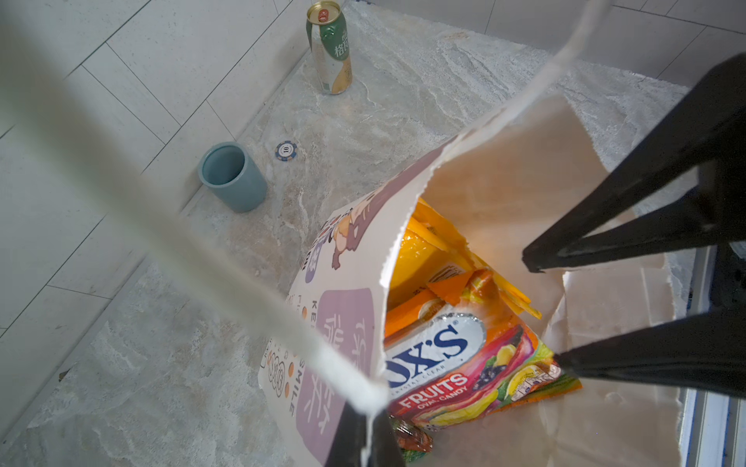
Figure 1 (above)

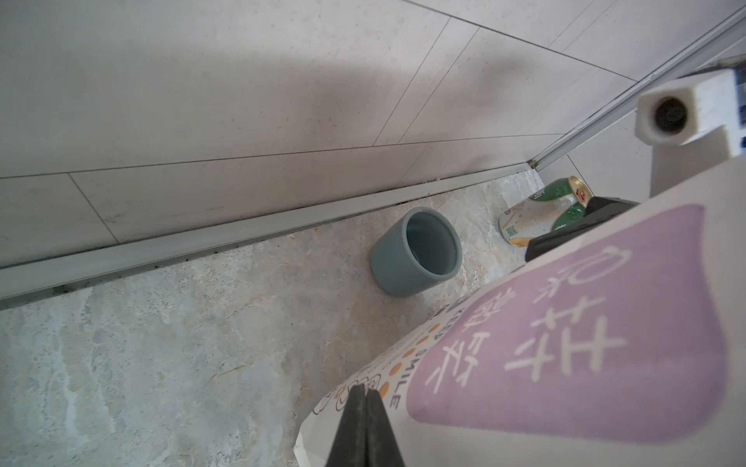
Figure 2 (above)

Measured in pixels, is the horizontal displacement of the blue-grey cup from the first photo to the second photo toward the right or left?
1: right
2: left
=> 1
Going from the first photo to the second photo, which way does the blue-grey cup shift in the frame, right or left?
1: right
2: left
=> 1
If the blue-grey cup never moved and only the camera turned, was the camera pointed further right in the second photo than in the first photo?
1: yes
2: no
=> 2
